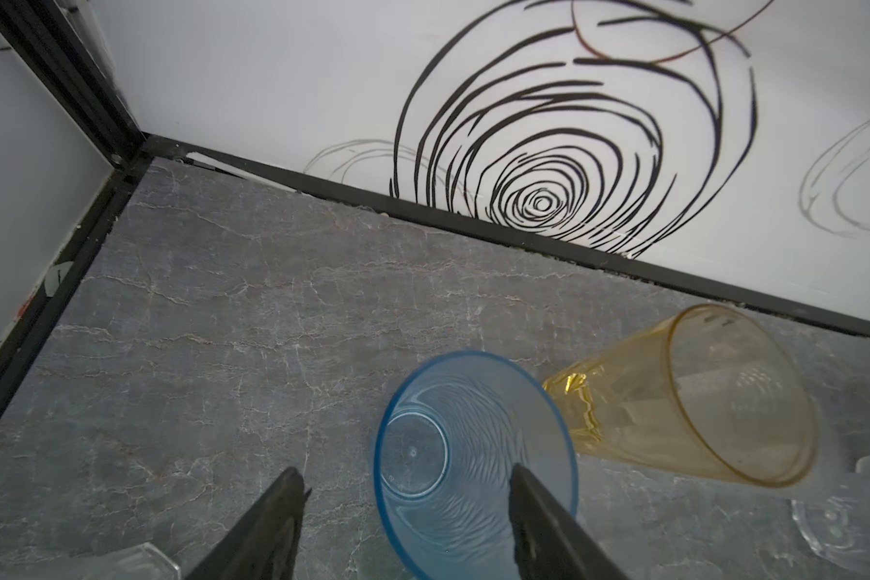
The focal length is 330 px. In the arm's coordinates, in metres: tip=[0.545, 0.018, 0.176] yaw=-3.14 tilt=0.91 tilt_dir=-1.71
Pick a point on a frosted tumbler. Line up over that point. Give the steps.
Frosted tumbler: pixel (645, 393)
Spot straight below the gripper: (364, 467)
Gap right in the image ~ 0.136 m
Gap up in the image ~ 0.035 m
Image right, in the arm's axes = (cos(yaw), sin(yaw)) = (cos(-3.14), sin(-3.14)) = (-1.000, -0.002)
Image up, in the arm's axes = (-sin(yaw), cos(yaw)) = (0.002, -1.000)
Move = gap right * image right + gap up * image up = 0.136 * (-1.000, -0.002) + 0.035 * (0.002, -1.000) = (-0.136, -0.035) m
Target = tip + move = (0.545, 0.018) + (-0.136, -0.035) = (0.409, -0.017) m
Length of the move = sqrt((-0.136)**2 + (-0.035)**2) = 0.140 m
Lined up to begin with (within 0.02 m)? 0.140 >= 0.02, so no
